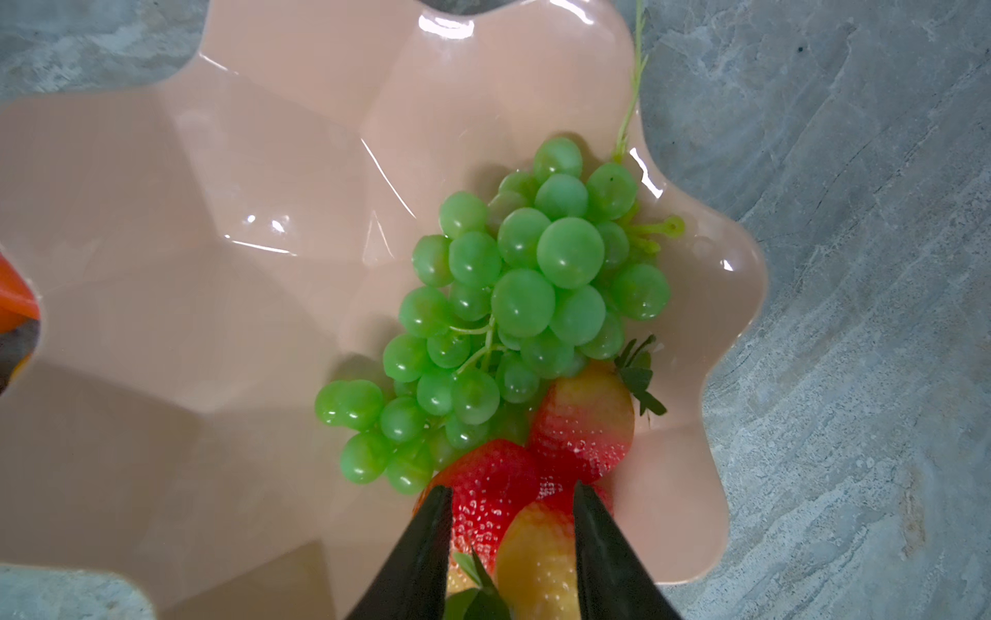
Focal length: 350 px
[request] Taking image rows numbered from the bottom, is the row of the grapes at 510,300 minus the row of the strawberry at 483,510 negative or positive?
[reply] positive
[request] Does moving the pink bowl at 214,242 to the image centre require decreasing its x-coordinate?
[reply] no
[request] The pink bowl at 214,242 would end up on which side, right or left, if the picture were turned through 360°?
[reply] left
